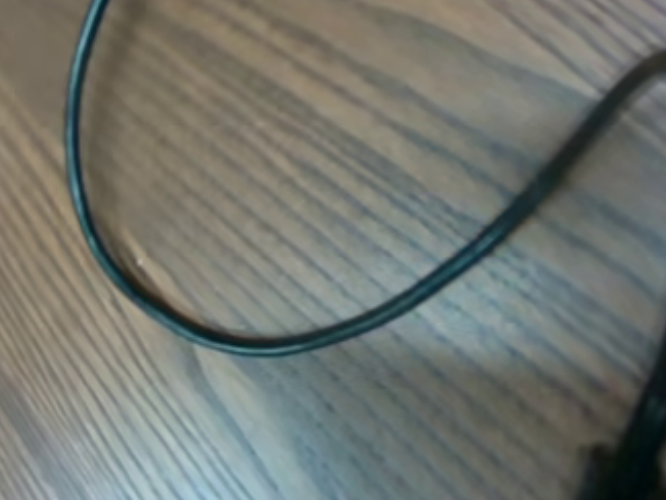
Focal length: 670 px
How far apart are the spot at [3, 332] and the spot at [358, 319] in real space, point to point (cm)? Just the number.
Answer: 13.2
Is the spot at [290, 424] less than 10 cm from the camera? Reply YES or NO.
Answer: NO
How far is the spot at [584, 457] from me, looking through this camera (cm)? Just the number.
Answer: 16.9
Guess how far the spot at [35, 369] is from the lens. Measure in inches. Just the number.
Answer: 8.8
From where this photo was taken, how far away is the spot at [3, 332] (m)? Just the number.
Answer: 0.229
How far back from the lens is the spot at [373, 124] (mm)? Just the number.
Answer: 188
